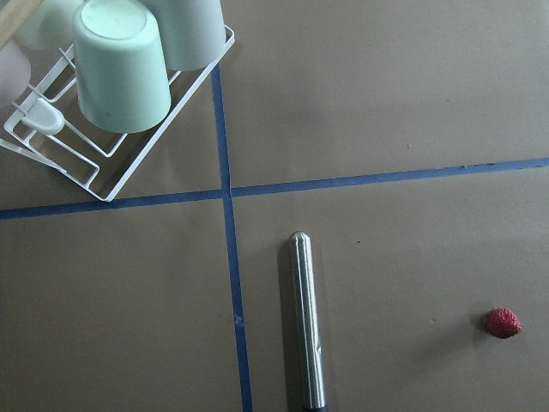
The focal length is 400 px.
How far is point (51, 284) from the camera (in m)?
0.403
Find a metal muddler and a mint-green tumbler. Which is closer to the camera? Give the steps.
Metal muddler: pixel (300, 242), depth ~ 40.8 cm
Mint-green tumbler: pixel (123, 86), depth ~ 29.8 cm
Comparison: 29.8 < 40.8
Closer to the camera: mint-green tumbler
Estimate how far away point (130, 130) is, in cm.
32.9
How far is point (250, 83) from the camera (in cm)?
43.8
